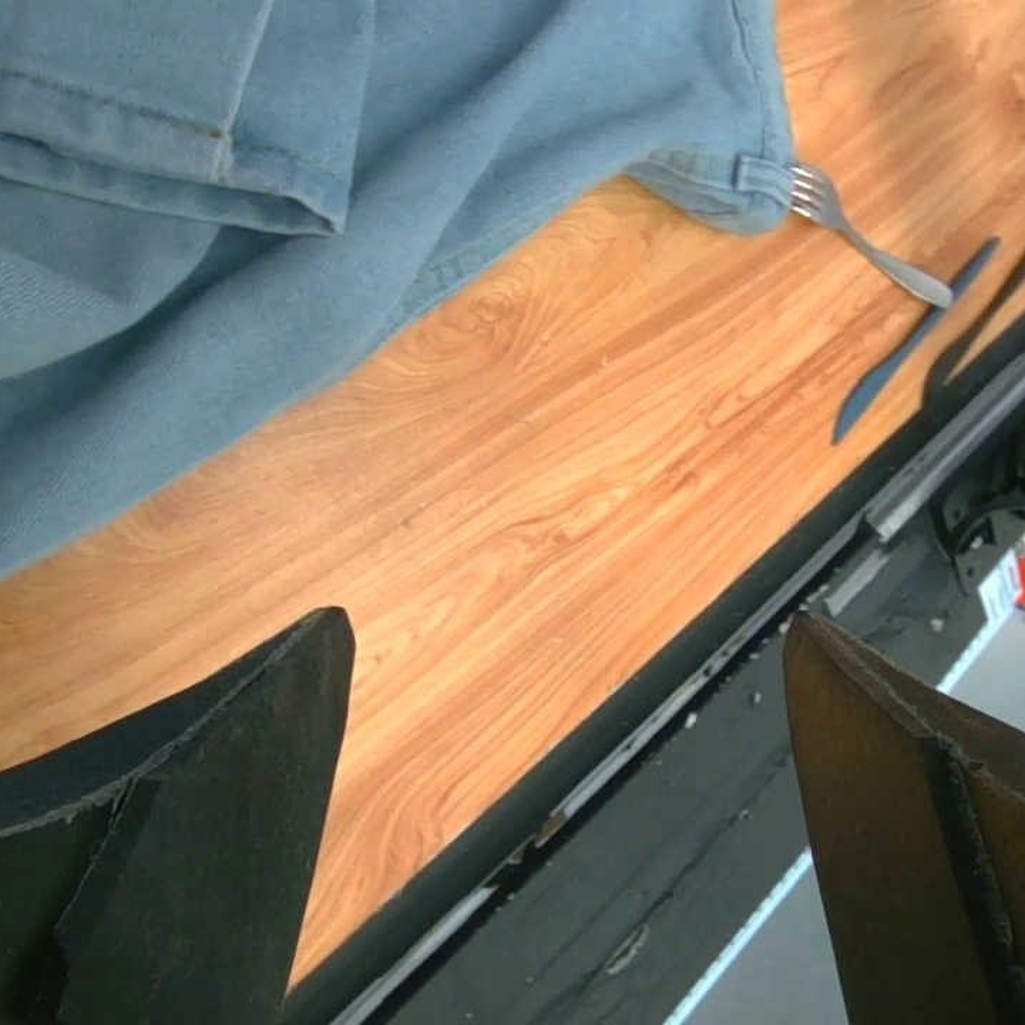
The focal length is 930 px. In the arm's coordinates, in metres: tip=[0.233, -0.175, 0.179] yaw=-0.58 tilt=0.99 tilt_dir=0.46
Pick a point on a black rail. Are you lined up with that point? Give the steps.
Black rail: at (762, 621)
Where the gripper would land if it went straight down: (230, 547)
Error right in the picture: about 0.254 m
Error up in the picture: about -0.051 m
Picture right, in the arm's axes = (cos(yaw), sin(yaw)) = (cos(-0.58), sin(-0.58)) = (0.836, -0.548)
Picture up, in the arm's axes = (-sin(yaw), cos(yaw)) = (0.548, 0.836)
Move = error right * picture right + error up * picture up = 0.254 * (0.836, -0.548) + (-0.051) * (0.548, 0.836) = (0.184, -0.182) m
Target = tip + move = (0.233, -0.175) + (0.184, -0.182) = (0.417, -0.357) m
Length of the move = sqrt(0.184^2 + (-0.182)^2) = 0.259 m
Lined up (within 0.02 m)? 0.259 >= 0.02, so no
